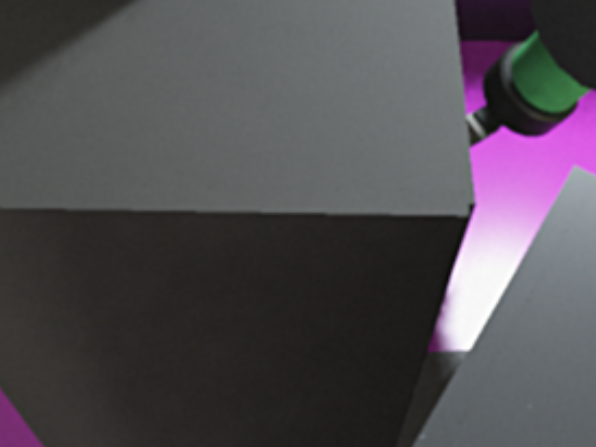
Query: Tell me how far into the scene pixel (187, 107) sits, measured from the camera.
Result: The depth is 16.1 inches.
Query: Depth reading at pixel (592, 426)?
Result: 11.0 inches.
Query: Estimate how far from the lens pixel (107, 326) is.
Result: Looks like 18.9 inches.
Query: From pixel (464, 148), how far is pixel (592, 426)?
Result: Straight line: 6.1 inches.
